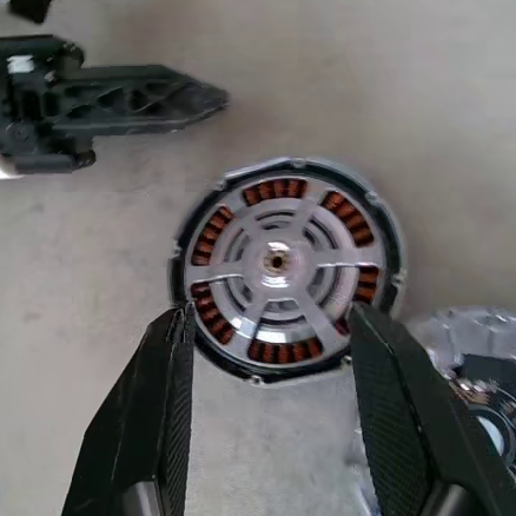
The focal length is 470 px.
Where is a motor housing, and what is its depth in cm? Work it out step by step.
Position in the image: (280, 187)
Edges: (204, 354), (364, 183)
Apparent span = sqrt((364 - 204)^2 + (354 - 183)^2) = 234 px
Physical span: about 9.0 cm
Depth = focal length * physical span / apparent span = 470 * 9.0 / 234 = 18.1 cm
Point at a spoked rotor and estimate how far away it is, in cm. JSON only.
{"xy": [283, 268], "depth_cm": 18.0}
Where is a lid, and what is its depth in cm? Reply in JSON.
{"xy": [507, 402], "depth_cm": 14.9}
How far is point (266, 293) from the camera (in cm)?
17.8
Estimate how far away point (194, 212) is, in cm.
19.9
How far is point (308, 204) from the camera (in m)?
0.185
